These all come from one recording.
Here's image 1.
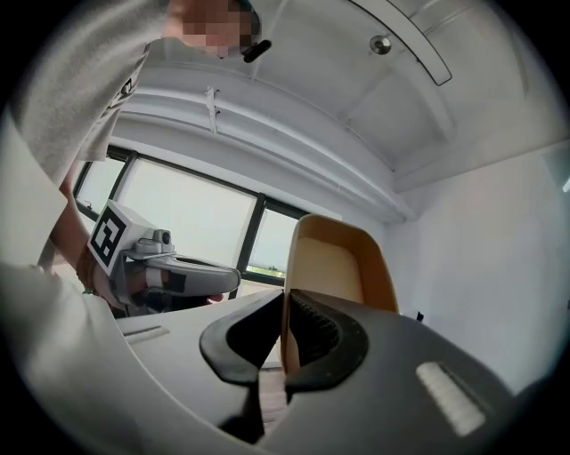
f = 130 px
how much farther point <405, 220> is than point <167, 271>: 4.9 ft
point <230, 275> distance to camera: 0.5 ft
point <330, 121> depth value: 5.4 ft
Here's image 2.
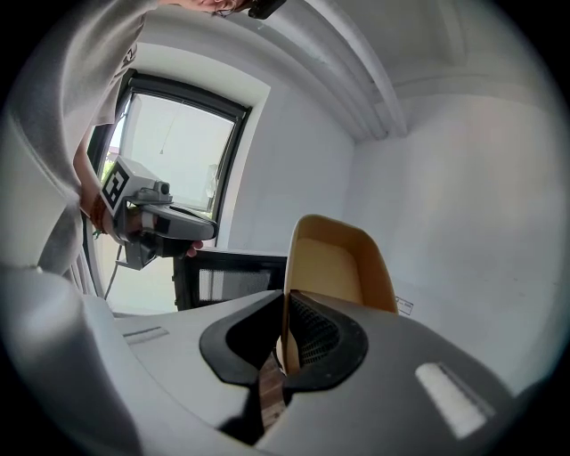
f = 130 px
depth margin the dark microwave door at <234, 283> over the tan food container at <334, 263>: 0.7 ft
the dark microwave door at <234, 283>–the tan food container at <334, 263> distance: 1.1 ft
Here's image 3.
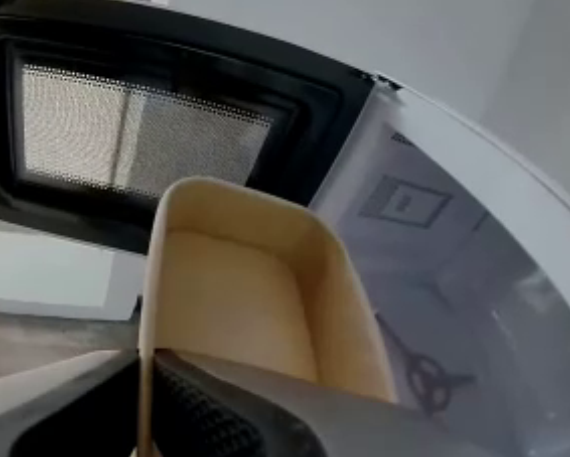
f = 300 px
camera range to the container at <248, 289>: 0.6 ft
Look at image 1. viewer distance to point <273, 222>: 5.5 ft
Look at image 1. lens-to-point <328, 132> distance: 5.2 ft
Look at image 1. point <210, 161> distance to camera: 3.4 ft
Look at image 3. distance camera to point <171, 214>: 0.5 ft
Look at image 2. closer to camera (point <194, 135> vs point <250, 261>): point <250, 261>
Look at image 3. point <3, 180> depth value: 0.7 ft
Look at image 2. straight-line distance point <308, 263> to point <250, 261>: 0.9 ft
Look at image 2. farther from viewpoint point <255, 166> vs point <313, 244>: point <255, 166>
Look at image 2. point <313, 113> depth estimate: 2.8 ft
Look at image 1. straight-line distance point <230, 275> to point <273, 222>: 5.1 ft
